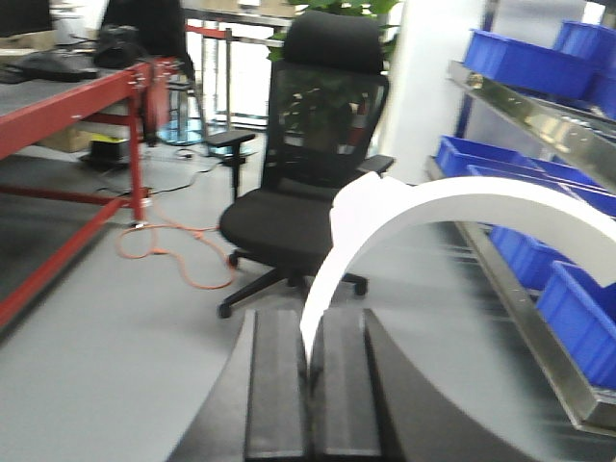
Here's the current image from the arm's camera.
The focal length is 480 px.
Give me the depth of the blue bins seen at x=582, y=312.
Close to 1.17 m.
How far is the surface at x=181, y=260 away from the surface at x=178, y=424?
I get 0.88 m.
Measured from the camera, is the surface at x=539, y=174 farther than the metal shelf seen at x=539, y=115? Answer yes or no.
yes
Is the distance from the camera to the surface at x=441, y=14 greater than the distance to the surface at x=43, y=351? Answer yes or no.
yes
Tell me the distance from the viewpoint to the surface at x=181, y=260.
2.10 m.
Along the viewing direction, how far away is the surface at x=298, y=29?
It's roughly 1.70 m from the lens.
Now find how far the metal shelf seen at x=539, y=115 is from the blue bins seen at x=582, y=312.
They're about 0.58 m apart.
